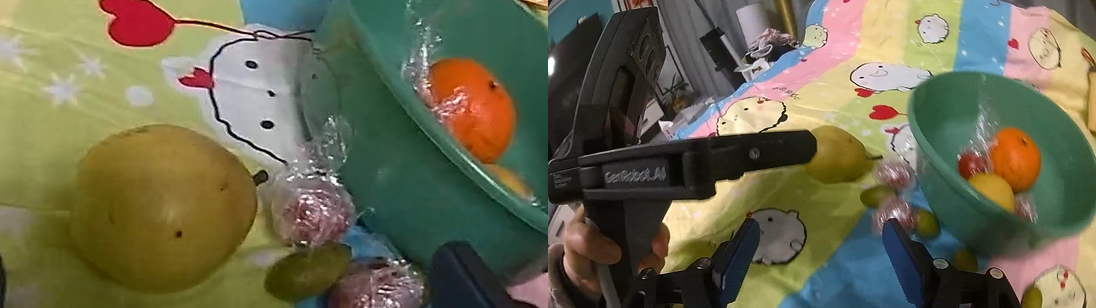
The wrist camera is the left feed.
will need to grip the pear near <167, 208>, how wide is it Answer: 5.7 centimeters
Quick check: how far is the orange near <471, 108> from the small green fruit near <306, 273>? Answer: 13.6 centimeters
